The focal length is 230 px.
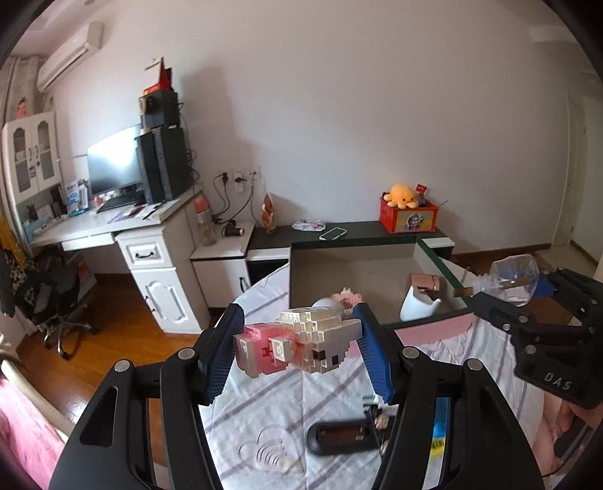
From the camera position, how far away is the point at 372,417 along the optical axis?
7.15 inches

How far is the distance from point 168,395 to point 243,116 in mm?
1350

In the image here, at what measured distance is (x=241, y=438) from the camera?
18.6cm

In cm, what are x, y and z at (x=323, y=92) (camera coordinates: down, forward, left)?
(-86.3, 107.2, -15.7)

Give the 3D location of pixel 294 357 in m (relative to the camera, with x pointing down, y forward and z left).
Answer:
(0.045, 0.088, 0.000)

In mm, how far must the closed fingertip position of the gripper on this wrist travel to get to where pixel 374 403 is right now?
170

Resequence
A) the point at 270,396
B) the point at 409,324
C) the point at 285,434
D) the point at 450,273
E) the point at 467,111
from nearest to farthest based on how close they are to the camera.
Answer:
the point at 285,434
the point at 270,396
the point at 409,324
the point at 450,273
the point at 467,111

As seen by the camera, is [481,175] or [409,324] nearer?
[409,324]

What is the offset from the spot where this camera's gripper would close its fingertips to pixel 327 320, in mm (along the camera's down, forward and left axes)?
(-6, -42, -13)

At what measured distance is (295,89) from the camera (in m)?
1.062

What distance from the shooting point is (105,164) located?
1.030 m

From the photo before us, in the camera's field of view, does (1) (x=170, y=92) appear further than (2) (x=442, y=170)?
No

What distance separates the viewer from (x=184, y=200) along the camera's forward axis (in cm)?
106.2

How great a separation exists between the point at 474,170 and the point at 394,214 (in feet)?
2.796

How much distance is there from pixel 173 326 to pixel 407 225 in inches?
57.75

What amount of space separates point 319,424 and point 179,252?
1.012m

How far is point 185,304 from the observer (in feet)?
3.481

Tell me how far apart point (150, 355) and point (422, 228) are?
5.740 ft

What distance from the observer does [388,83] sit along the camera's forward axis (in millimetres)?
1031

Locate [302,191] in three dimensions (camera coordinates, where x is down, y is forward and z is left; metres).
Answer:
(-0.334, 1.342, -0.038)

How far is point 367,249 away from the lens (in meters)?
0.464

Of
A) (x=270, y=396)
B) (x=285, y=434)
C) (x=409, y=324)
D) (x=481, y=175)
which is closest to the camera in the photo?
(x=285, y=434)

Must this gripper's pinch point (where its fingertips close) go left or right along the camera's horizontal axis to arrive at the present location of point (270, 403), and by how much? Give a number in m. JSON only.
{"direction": "left", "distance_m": 0.030}

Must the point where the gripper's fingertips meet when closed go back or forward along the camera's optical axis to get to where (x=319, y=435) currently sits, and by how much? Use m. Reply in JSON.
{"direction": "forward", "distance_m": 0.050}

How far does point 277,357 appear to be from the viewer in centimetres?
8.6

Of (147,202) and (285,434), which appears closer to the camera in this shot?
(285,434)

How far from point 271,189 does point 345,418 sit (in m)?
1.262
